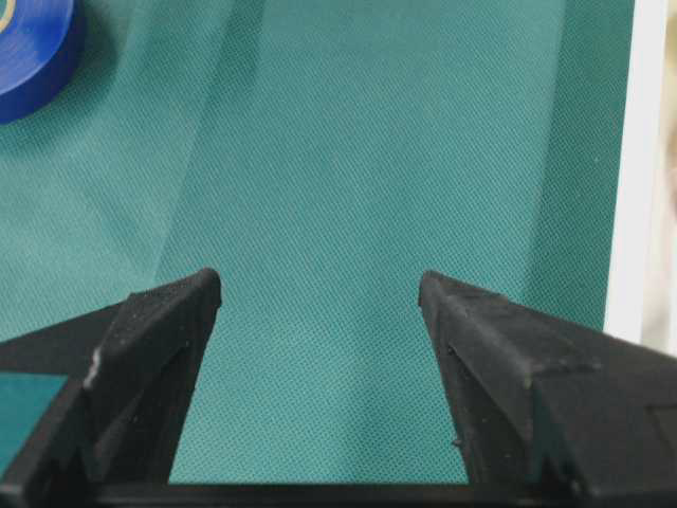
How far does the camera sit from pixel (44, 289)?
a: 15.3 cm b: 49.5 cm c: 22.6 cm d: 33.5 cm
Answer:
c
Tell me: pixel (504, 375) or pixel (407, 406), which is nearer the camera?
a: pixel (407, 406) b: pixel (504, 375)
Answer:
b
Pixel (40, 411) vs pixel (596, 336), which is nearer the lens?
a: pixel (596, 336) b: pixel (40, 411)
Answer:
b
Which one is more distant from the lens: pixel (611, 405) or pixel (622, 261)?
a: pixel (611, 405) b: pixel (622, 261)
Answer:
b
